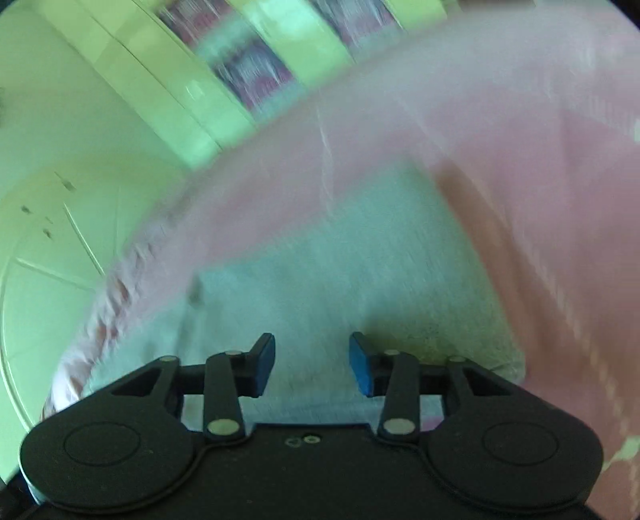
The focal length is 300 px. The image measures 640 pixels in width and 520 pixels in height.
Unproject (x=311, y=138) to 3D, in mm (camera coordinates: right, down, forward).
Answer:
(-12, -273, 567)

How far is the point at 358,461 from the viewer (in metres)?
0.049

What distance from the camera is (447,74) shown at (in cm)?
38.9

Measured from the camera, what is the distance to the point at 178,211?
1018mm

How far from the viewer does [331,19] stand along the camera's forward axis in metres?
1.293

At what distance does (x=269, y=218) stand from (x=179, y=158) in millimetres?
1793

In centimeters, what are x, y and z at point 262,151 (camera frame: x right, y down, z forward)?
(-15.0, -33.8, 77.2)

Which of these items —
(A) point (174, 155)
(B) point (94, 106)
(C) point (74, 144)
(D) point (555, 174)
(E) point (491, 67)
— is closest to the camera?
(D) point (555, 174)

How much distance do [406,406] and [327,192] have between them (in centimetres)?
33.8

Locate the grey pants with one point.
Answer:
[320,280]

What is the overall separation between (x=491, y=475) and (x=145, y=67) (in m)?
2.231

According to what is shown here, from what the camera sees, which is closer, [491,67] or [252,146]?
[491,67]

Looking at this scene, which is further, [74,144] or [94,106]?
[94,106]

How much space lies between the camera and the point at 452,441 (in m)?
0.050

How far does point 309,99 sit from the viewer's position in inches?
37.44

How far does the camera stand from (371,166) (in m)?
0.342

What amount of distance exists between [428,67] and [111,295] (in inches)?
39.06

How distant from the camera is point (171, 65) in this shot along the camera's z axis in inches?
54.95
